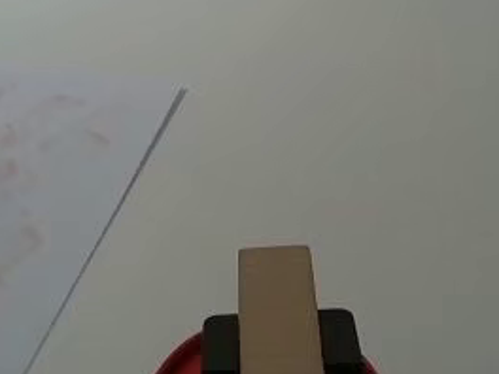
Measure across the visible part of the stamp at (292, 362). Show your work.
True size ≈ 1.7 cm
Opposite edges: (238, 364), (322, 361)
Size in pixels = √((322 − 238)² + (364 − 361)²) = 84 px
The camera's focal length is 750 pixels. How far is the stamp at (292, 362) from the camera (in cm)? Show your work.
Distance = focal length × true size ÷ size in pixels = 750 × 1.7 ÷ 84 = 15.2 cm
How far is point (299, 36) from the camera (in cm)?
35.6
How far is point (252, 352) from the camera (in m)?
0.152
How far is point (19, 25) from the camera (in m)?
0.356
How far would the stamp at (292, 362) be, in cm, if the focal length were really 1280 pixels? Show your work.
Distance = focal length × true size ÷ size in pixels = 1280 × 1.7 ÷ 84 = 25.9 cm
